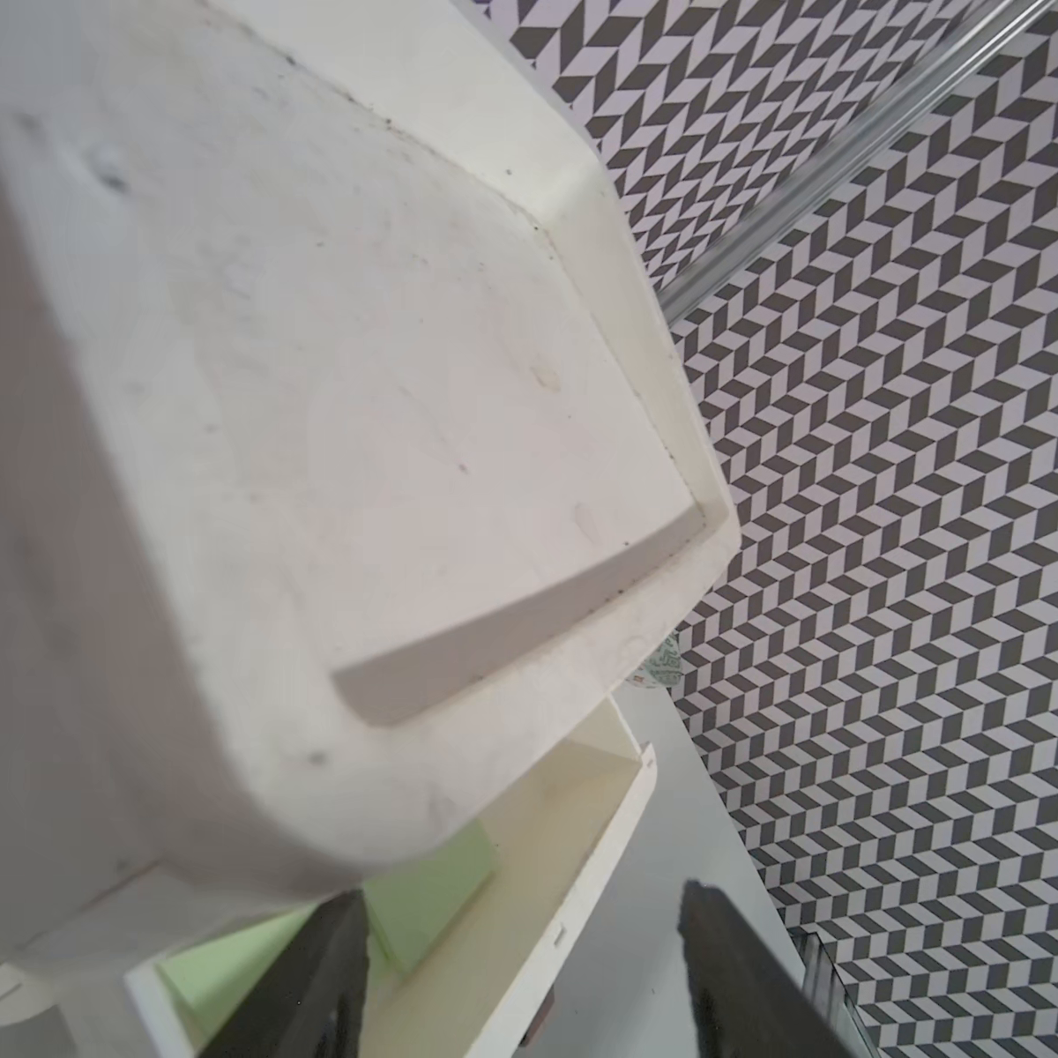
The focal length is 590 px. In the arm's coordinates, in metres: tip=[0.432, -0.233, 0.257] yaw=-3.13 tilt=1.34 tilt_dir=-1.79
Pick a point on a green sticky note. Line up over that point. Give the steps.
Green sticky note: at (421, 894)
Going straight down, the gripper lands at: (502, 905)
Offset right in the image ≈ 0.093 m (as if seen from straight overhead; perspective puts the point's pixel left of the landing spot)
Offset up in the image ≈ 0.053 m
Image right, in the arm's axes = (cos(yaw), sin(yaw)) = (cos(-3.13), sin(-3.13)) = (-1.000, -0.012)
Image up, in the arm's axes = (-sin(yaw), cos(yaw)) = (0.012, -1.000)
Move = offset right × image right + offset up × image up = 0.093 × (-1.000, -0.012) + 0.053 × (0.012, -1.000) = (-0.092, -0.054) m
Target = tip + move = (0.432, -0.233) + (-0.092, -0.054) = (0.340, -0.287) m
Distance to move = √((-0.092)² + (-0.054)²) = 0.107 m
Already lined up (within 0.02 m)? 0.107 ≥ 0.02, so no
